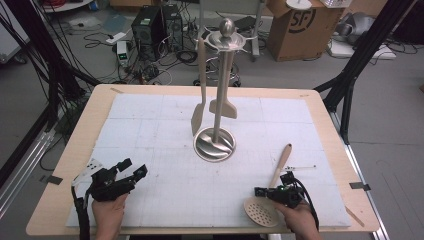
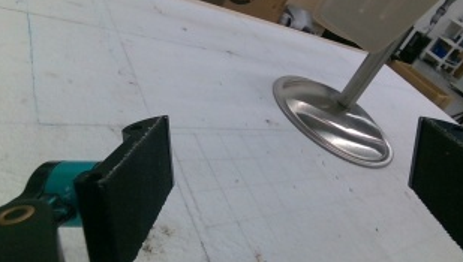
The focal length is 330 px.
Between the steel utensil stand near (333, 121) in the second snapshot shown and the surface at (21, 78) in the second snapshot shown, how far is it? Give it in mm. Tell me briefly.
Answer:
approx 253mm
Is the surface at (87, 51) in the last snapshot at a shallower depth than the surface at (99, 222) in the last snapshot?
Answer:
no
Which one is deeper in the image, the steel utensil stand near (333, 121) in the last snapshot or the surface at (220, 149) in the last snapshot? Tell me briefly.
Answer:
My answer is the steel utensil stand near (333, 121) in the last snapshot.
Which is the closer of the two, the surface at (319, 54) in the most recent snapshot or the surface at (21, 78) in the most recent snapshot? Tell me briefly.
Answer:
The surface at (21, 78) in the most recent snapshot, it seems.
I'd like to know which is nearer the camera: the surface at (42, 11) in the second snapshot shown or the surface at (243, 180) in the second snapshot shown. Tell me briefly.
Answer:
Going with the surface at (243, 180) in the second snapshot shown.
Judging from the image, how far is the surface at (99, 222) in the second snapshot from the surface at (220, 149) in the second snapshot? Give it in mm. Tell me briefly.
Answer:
Approximately 161mm.
